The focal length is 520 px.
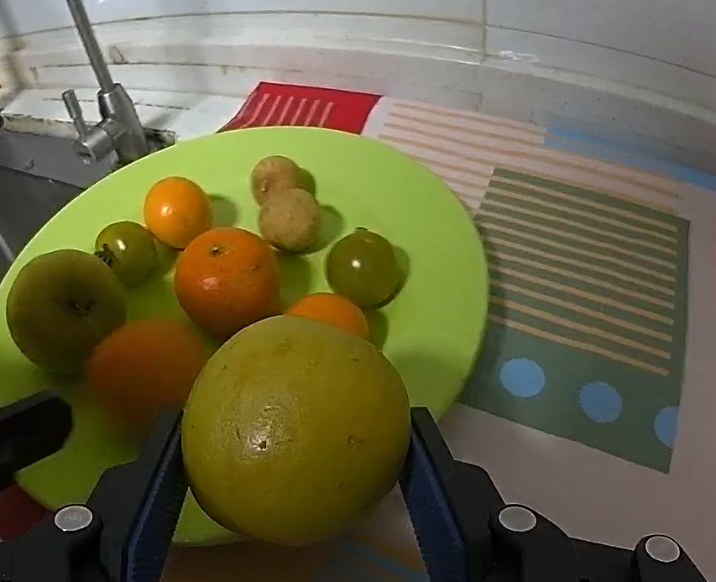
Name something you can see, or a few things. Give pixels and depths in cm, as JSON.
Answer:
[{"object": "apple", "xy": [66, 307], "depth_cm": 16.1}, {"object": "citrus", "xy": [295, 429], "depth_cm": 8.9}, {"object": "tangerine", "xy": [226, 280], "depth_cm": 17.7}]

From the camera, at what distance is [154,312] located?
0.208 metres

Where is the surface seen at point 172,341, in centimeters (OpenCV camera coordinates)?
(-6.0, 1.7, 16.0)

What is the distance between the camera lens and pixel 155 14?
1.132 feet

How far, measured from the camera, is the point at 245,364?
0.097 m

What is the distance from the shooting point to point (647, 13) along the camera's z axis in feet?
0.674

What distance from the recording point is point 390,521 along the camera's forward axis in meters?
0.149

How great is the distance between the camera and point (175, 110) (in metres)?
0.351

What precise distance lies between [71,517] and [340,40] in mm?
299

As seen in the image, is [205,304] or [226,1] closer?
[205,304]

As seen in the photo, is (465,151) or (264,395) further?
(465,151)

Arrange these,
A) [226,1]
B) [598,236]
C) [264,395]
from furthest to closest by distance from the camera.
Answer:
[226,1] > [598,236] > [264,395]

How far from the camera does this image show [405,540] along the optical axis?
14.4 centimetres

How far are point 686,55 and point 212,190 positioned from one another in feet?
0.861

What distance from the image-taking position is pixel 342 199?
237 millimetres

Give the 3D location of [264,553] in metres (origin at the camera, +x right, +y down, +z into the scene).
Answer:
(-0.027, 0.081, 0.143)

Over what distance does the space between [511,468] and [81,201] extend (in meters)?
0.242
